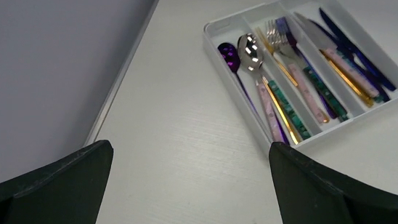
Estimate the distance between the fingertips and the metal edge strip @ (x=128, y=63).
41.7 cm
